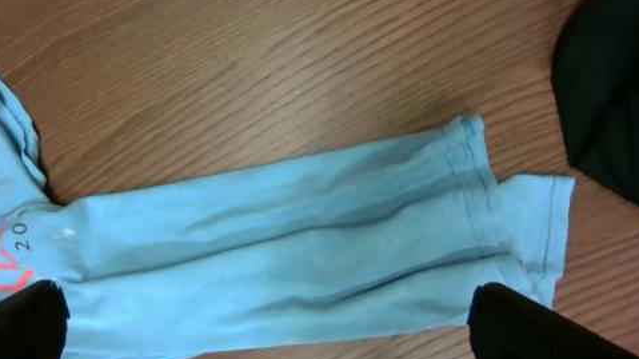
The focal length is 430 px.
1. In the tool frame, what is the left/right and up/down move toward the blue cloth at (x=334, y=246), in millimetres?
59 millimetres right, 174 millimetres down
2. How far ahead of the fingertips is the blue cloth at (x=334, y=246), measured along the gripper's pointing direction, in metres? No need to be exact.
0.25 metres
